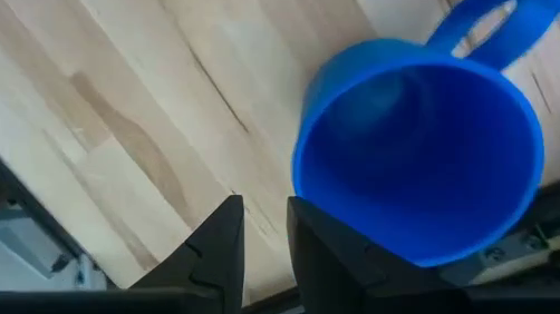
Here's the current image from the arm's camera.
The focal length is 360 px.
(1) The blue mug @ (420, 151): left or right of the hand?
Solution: My answer: right.
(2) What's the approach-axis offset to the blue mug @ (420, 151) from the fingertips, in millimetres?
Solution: Around 85 millimetres to go.
